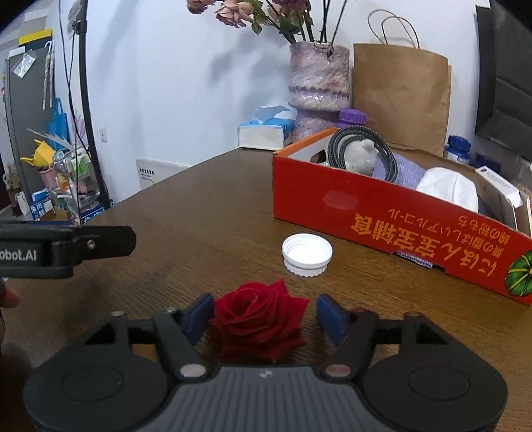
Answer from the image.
If you were aiming the camera, would you swing it left or right to put the white tissue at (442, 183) dead centre? Format: JSON
Answer:
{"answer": "right"}
If the image were rotated by 180 degrees, would the red rose at (257, 321) lie to the right or left of the white tissue? Format: JSON
Answer:
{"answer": "right"}
If pixel size alone were used to judge real size, would that method overestimate or underestimate the white tissue relative to the red rose at (257, 321)? Format: JSON
Answer:
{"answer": "underestimate"}
Making a collage where they overlap and the real depth order is kept, which of the red rose at (257, 321) or the white tissue goes behind? Format: JSON
Answer:
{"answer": "the white tissue"}
